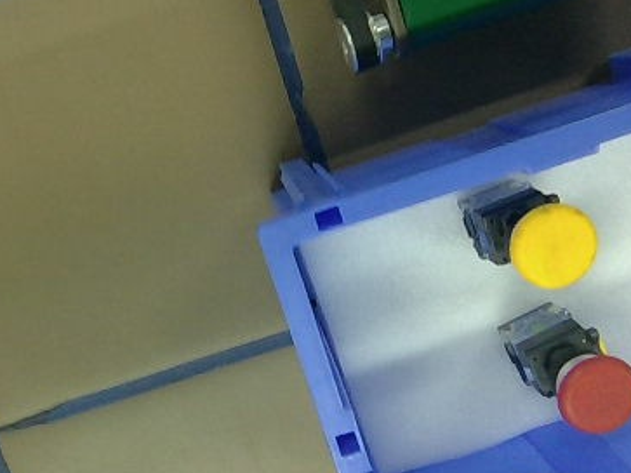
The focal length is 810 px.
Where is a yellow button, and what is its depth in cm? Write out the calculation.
Location: (551, 244)
Opposite edges: (510, 246), (597, 246)
Size in the image = 597 - 510 = 87 px
True size ≈ 3.9 cm
Distance from the camera = focal length × true size / size in the image = 810 × 3.9 / 87 = 36.3 cm
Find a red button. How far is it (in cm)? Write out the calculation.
Location: (598, 392)
Opposite edges: (582, 429), (617, 359)
Size in the image = √((617 - 582)² + (429 - 359)²) = 78 px
True size ≈ 3.7 cm
Distance from the camera = focal length × true size / size in the image = 810 × 3.7 / 78 = 38.4 cm
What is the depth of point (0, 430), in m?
0.495
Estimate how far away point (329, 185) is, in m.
0.361
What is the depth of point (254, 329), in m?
0.481
